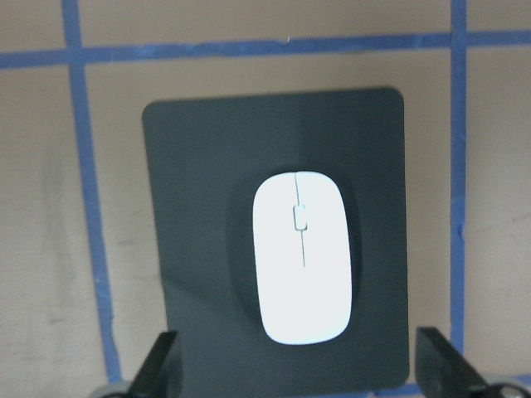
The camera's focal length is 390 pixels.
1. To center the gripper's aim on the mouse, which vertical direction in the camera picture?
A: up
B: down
A
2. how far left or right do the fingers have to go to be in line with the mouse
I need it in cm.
Right 0.9 centimetres
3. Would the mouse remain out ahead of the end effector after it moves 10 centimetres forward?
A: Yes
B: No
B
